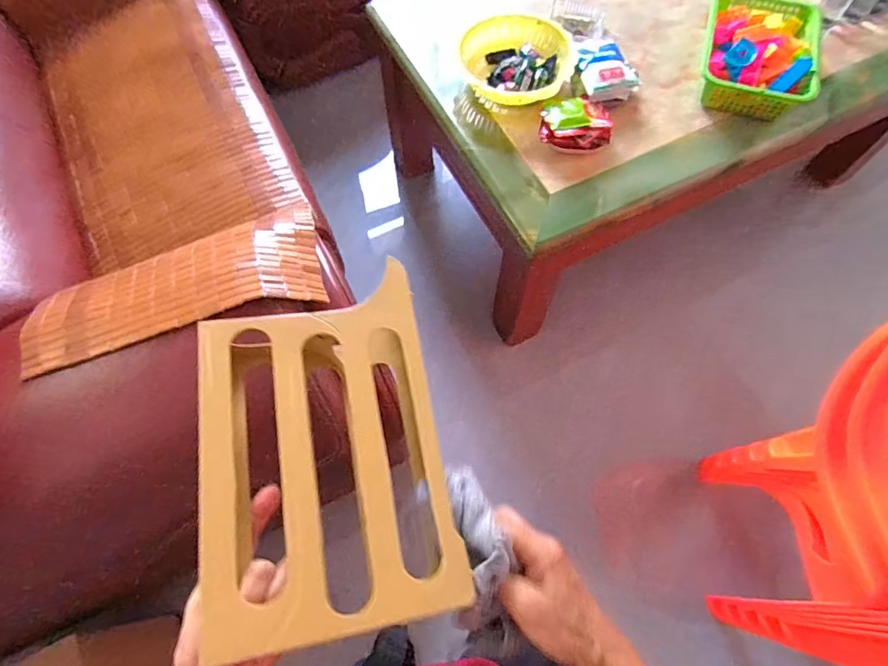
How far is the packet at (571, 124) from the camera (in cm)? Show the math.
Endpoints: (539, 124), (612, 124)
Physical span ≈ 14.4 cm
Span in pixels = 612 − 539 = 73 px
Focal length ≈ 490 px
Distance = focal length × physical span / span in pixels = 490 × 14.4 / 73 = 96.7 cm
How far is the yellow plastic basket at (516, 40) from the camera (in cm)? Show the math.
Endpoints: (458, 60), (575, 60)
Physical span ≈ 24.8 cm
Span in pixels = 575 − 458 = 117 px
Distance = focal length × physical span / span in pixels = 490 × 24.8 / 117 = 103.9 cm
